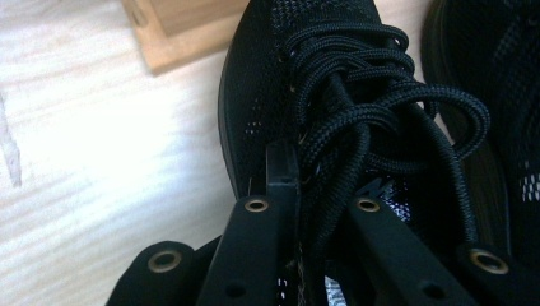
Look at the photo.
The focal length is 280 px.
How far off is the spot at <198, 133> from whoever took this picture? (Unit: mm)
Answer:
189 mm
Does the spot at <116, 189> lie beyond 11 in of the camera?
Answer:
no
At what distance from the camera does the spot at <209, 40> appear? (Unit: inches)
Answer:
8.1 in
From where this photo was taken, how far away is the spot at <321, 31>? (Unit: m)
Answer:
0.113 m
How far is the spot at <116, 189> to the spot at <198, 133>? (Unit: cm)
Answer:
6.2 cm
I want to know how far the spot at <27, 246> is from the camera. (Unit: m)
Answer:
0.161 m
